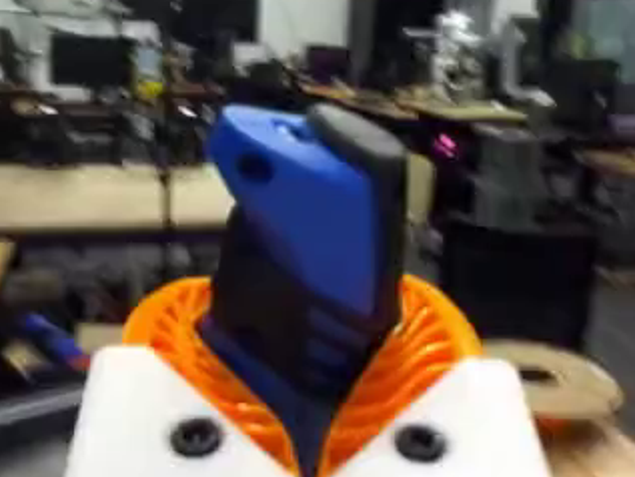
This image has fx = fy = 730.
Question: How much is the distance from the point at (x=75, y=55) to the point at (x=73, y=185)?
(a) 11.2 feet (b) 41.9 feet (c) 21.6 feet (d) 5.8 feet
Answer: (d)

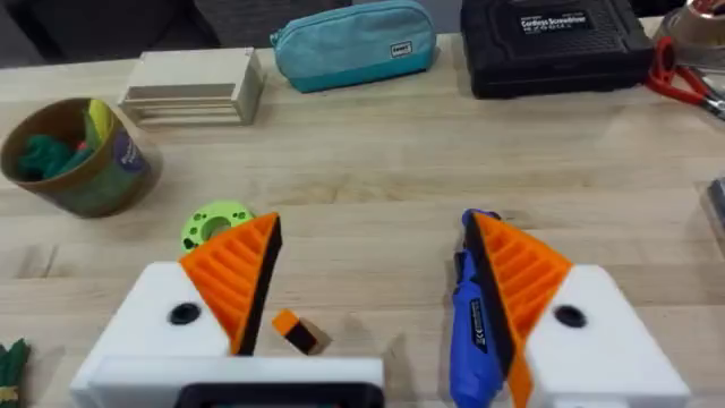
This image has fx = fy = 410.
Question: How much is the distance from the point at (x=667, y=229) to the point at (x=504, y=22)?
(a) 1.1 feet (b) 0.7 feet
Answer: (a)

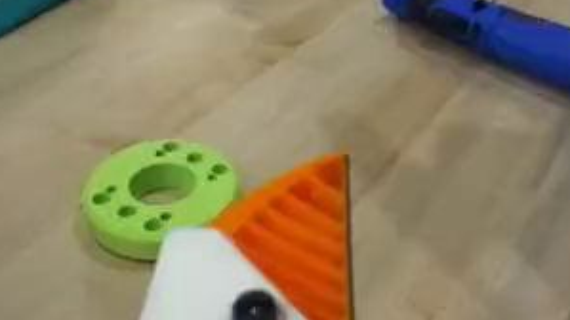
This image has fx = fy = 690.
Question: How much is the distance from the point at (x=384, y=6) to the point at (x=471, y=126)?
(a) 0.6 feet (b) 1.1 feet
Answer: (a)

